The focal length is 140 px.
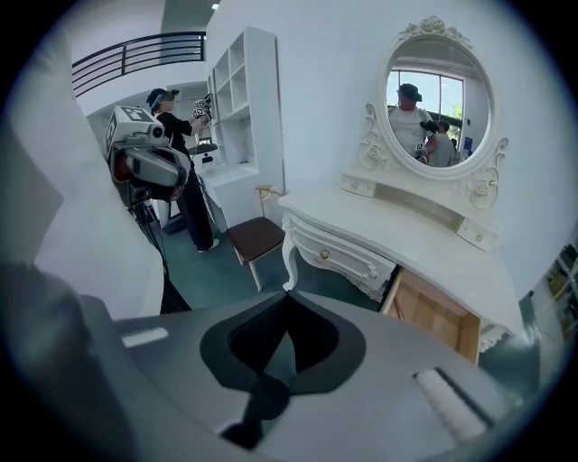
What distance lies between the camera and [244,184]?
996mm

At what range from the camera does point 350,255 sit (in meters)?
0.398

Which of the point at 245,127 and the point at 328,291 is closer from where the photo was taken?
the point at 328,291

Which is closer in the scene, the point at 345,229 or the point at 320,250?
the point at 345,229

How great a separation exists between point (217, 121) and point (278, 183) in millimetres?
1071

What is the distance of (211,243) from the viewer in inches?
56.24

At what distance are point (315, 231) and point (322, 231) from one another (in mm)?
25

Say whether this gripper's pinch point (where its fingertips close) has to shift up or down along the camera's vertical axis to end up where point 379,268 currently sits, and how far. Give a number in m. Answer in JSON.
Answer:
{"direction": "down", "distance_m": 0.062}

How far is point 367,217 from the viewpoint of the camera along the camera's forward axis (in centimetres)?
45.8

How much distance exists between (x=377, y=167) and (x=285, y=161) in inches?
30.48

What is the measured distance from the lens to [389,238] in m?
0.359

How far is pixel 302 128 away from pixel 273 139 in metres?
0.271

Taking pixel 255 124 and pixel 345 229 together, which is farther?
pixel 255 124

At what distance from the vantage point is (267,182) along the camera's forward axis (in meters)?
1.128

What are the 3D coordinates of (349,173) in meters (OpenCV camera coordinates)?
(0.289, -0.263, 0.593)

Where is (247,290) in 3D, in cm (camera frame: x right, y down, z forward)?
(-35.4, 52.5, 108.3)

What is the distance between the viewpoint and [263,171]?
3.471ft

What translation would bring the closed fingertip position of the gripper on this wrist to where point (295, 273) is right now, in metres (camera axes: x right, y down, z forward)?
(0.051, 0.258, 0.804)

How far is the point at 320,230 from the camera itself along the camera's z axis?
1.504 feet

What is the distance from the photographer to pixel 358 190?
0.605 meters

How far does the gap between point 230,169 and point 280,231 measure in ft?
2.918

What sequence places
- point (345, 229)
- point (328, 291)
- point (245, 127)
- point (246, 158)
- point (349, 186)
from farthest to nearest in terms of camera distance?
point (246, 158)
point (245, 127)
point (328, 291)
point (349, 186)
point (345, 229)

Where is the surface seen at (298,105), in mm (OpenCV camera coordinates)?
(64, -871, 764)

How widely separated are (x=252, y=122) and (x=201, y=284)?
1434mm

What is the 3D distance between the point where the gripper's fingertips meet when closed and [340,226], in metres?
0.357

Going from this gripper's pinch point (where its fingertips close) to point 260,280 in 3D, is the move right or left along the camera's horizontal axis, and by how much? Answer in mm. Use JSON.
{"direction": "left", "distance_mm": 248}

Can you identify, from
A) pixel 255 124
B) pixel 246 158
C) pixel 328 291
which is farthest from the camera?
pixel 246 158
